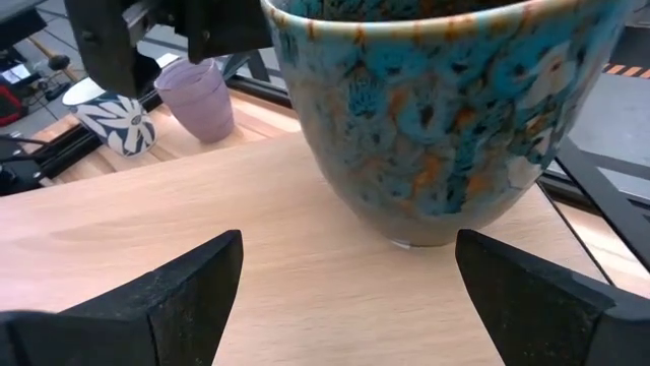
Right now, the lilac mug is 400 millimeters from the gripper tips.
